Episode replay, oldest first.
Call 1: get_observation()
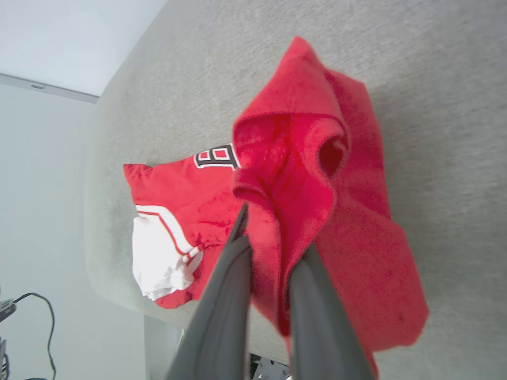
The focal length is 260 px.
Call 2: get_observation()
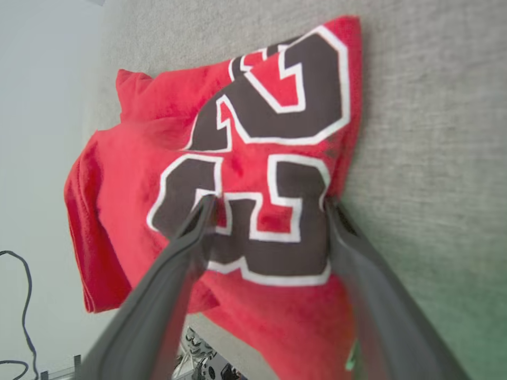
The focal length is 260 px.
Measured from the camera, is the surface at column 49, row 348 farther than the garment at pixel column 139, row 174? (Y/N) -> Y.
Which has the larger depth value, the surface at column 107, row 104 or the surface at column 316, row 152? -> The surface at column 107, row 104.
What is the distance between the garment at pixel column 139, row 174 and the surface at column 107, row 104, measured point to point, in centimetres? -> Roughly 25.4 cm.
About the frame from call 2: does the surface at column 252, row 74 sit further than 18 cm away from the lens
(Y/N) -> N.
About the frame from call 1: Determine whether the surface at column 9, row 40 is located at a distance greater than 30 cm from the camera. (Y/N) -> Y.
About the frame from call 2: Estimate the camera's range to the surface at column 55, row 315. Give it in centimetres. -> Roughly 78.8 cm.
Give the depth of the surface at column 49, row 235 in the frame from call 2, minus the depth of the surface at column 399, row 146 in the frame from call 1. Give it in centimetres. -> 62.0 cm.
